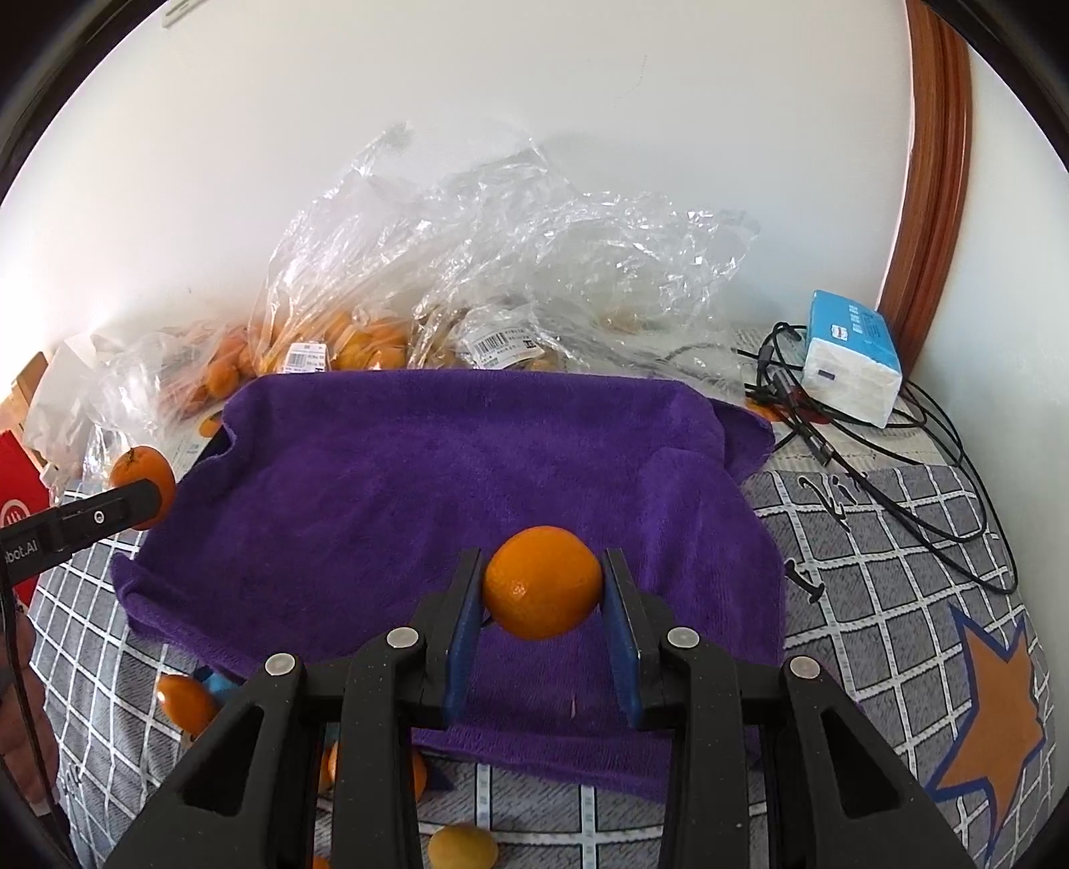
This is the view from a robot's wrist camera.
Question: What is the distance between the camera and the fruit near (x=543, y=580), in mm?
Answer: 98 millimetres.

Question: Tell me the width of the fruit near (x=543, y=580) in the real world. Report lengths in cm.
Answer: 3.1 centimetres.

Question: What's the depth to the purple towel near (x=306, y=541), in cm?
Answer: 20.8 centimetres.

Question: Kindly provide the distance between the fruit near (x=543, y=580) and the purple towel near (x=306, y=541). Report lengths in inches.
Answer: 7.0 inches.

